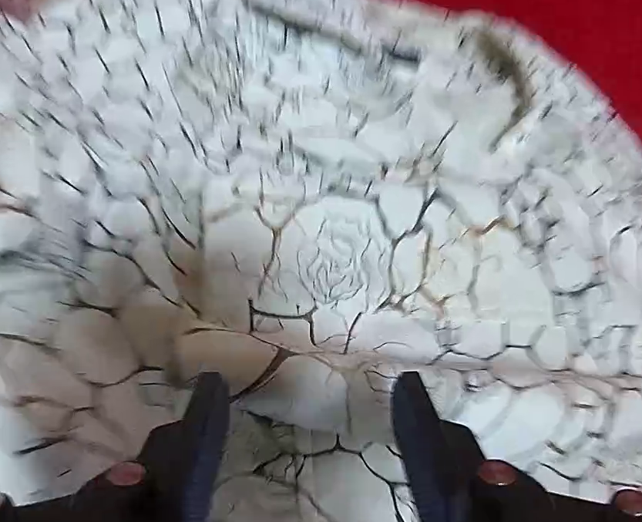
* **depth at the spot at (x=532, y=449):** 18.0 cm.
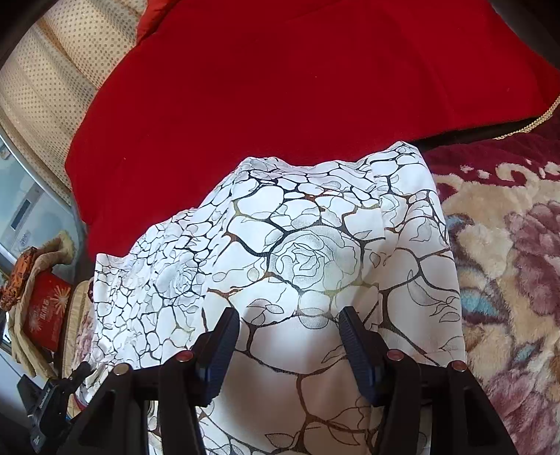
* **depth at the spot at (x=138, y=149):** 43.0 cm.
